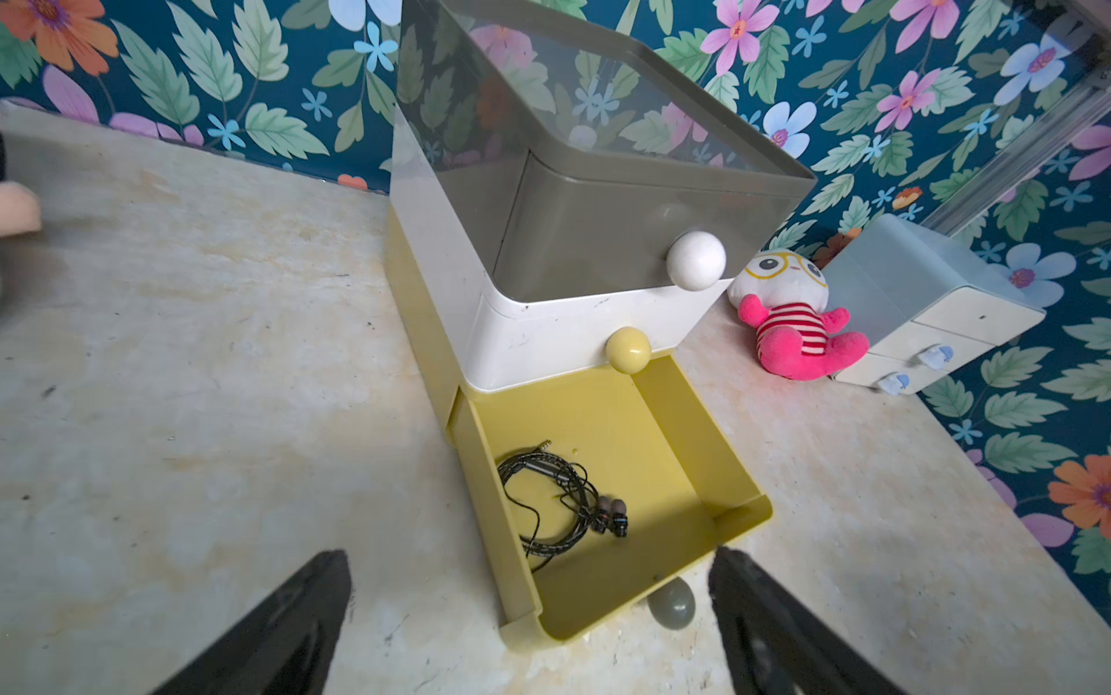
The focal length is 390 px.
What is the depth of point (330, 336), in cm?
31.3
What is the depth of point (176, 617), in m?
0.189
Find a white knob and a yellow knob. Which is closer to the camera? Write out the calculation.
White knob: at (696, 254), depth ≈ 19.1 cm
Yellow knob: at (626, 346), depth ≈ 24.3 cm
Comparison: 19.1 < 24.3
Closer to the camera: white knob
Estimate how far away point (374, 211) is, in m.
0.426
